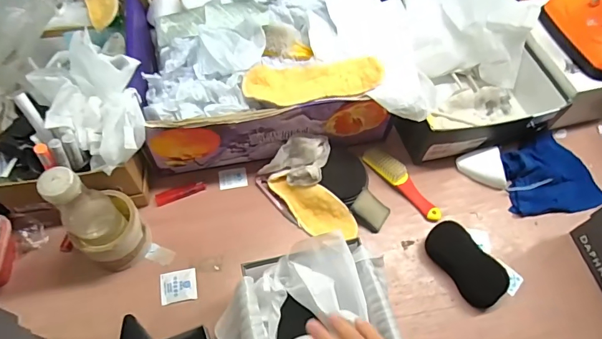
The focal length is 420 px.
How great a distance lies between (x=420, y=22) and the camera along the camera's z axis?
755 millimetres

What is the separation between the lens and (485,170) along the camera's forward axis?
68.4 cm

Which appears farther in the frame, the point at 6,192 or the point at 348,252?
the point at 6,192

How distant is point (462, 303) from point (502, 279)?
6.6 cm

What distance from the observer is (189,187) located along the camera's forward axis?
2.201ft

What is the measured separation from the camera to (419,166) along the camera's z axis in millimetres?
706

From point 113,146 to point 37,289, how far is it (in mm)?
244

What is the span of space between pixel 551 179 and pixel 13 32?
2.821 ft

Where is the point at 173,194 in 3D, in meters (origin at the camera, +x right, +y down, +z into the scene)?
(-0.204, 0.040, 0.667)

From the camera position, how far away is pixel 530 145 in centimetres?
72.1

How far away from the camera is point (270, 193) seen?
0.668 m

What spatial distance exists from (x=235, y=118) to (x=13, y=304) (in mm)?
403

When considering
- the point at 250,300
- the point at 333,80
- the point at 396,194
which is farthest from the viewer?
the point at 396,194

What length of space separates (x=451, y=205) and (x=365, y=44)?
0.965ft

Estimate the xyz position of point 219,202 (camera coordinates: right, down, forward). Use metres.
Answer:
(-0.131, 0.053, 0.667)

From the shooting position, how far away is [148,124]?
55.6cm

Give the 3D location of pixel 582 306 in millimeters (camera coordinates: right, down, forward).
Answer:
(410, 200, 607)

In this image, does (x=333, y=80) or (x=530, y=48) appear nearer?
(x=333, y=80)

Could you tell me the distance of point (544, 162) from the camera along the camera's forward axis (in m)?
0.693

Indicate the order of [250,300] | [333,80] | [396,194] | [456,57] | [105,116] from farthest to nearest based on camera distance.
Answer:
[456,57] → [396,194] → [333,80] → [105,116] → [250,300]

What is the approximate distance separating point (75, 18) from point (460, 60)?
2.206 ft

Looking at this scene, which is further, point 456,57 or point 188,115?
point 456,57

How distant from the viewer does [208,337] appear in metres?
0.542
